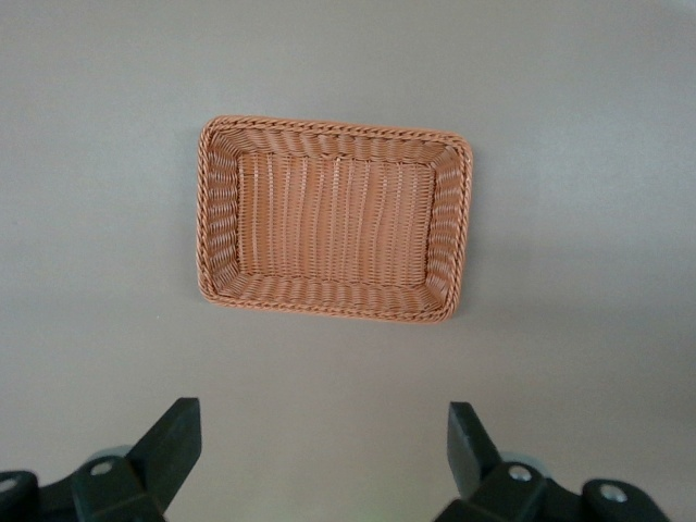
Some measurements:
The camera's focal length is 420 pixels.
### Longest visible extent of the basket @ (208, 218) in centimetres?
34.6

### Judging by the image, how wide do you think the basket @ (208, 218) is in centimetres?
24.4

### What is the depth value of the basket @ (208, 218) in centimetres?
54.9

